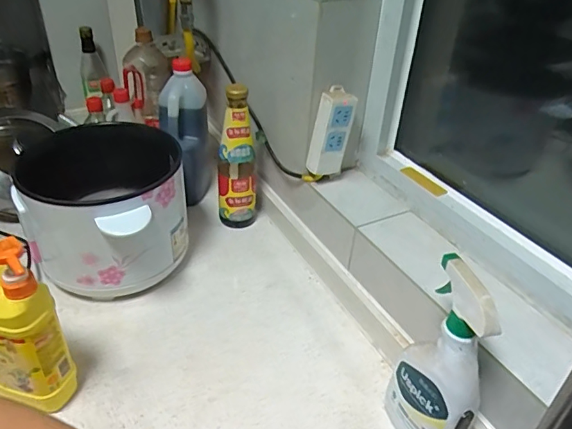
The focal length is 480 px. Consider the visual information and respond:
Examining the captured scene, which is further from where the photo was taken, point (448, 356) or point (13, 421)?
point (448, 356)

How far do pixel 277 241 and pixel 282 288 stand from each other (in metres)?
0.125

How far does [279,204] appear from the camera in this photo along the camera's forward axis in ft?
3.019

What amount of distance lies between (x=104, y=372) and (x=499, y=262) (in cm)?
54.9

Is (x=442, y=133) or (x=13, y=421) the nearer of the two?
(x=13, y=421)

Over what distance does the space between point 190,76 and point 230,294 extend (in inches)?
18.98

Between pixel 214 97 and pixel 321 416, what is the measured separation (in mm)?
872

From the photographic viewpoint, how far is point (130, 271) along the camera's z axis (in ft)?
2.341

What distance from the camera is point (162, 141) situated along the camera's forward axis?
0.876 meters

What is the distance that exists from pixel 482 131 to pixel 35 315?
0.911m

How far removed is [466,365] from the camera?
493mm

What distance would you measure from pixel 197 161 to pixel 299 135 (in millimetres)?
299

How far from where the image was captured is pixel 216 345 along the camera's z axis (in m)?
0.688

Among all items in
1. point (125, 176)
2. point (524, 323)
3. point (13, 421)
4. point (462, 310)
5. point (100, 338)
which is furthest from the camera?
point (125, 176)

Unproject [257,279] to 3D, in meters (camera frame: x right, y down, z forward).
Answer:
(-0.050, 0.110, 0.810)

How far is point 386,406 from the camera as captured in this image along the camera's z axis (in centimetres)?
61.8

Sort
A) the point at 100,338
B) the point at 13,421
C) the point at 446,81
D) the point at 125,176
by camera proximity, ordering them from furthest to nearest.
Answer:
1. the point at 125,176
2. the point at 446,81
3. the point at 100,338
4. the point at 13,421

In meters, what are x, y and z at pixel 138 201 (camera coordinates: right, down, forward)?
(-0.206, -0.018, 0.657)

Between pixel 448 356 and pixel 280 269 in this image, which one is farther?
pixel 280 269

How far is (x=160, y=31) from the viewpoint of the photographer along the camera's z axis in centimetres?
131.9

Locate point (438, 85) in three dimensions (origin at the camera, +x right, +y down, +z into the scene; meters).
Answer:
(0.258, -0.218, 0.825)

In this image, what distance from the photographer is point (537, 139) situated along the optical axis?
3.537ft

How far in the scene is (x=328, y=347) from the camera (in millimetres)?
700
